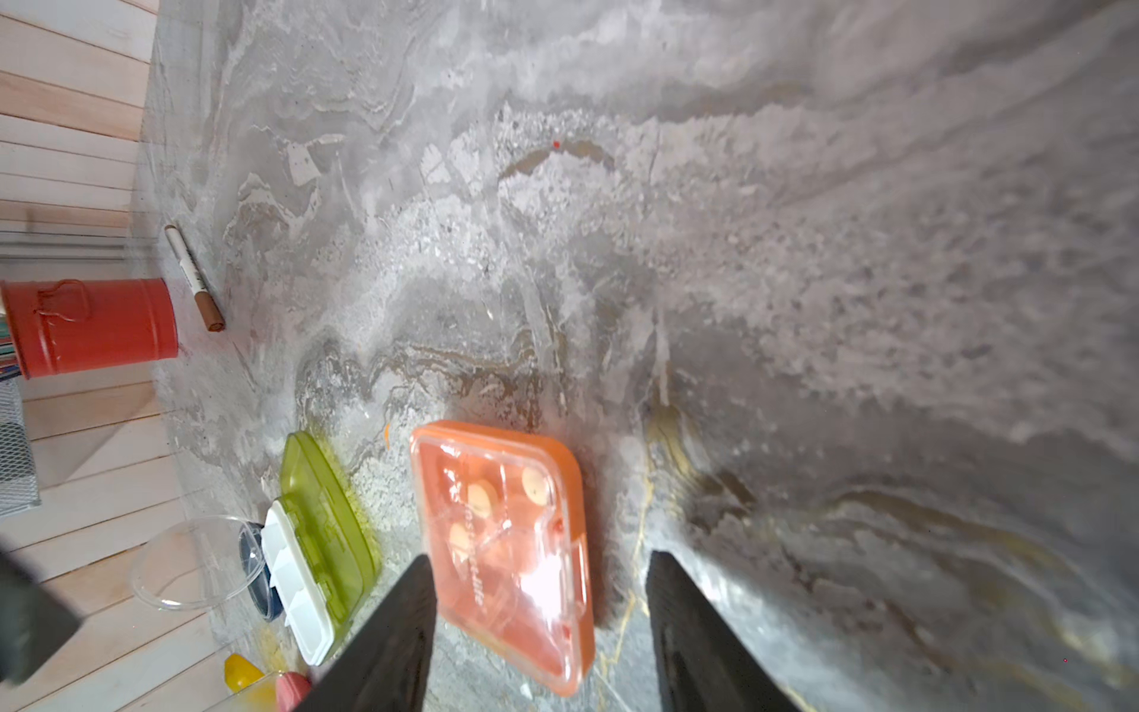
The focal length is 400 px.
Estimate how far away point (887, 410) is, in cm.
7.4
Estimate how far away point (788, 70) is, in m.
0.076
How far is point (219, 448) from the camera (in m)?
0.410
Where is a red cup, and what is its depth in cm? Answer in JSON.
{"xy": [93, 327], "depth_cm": 40.9}
